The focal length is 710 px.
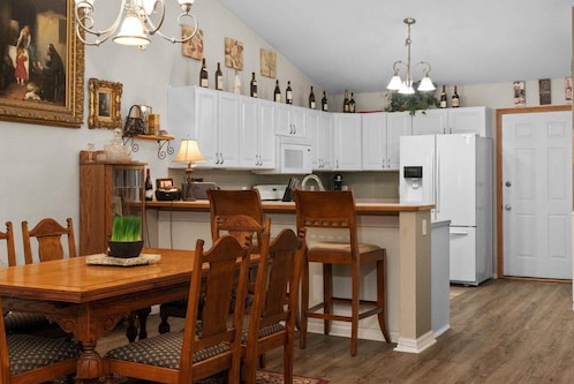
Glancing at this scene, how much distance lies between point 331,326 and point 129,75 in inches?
105

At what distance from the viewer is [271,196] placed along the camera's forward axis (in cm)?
765

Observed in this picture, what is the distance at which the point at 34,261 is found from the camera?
5.15 metres

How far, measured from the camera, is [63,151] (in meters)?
5.34

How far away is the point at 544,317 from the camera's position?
6199mm

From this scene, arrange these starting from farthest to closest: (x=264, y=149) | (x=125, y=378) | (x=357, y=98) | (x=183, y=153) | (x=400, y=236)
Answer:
(x=357, y=98) → (x=264, y=149) → (x=183, y=153) → (x=400, y=236) → (x=125, y=378)

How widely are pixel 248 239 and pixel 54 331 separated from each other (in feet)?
4.46

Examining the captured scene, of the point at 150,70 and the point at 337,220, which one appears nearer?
the point at 337,220

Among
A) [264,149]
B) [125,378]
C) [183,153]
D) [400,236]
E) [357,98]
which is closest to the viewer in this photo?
[125,378]

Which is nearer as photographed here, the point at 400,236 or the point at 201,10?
the point at 400,236

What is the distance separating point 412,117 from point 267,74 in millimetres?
1996

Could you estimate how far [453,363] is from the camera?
4.58 m

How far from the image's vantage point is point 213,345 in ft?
9.67

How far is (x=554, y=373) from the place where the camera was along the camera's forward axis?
441 cm

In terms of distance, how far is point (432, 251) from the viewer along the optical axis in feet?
17.4

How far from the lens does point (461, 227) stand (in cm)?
811

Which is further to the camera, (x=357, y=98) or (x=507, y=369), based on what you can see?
(x=357, y=98)

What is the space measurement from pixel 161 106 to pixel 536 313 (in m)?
3.80

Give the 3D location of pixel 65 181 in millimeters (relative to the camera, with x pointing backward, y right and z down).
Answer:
(-5349, -1691, -78)

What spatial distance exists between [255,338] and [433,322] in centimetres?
246

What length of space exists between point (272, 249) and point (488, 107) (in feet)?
19.7

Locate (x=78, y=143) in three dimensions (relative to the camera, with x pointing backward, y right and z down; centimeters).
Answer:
(-548, -163, -38)

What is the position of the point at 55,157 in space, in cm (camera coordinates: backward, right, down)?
(-527, -174, -26)
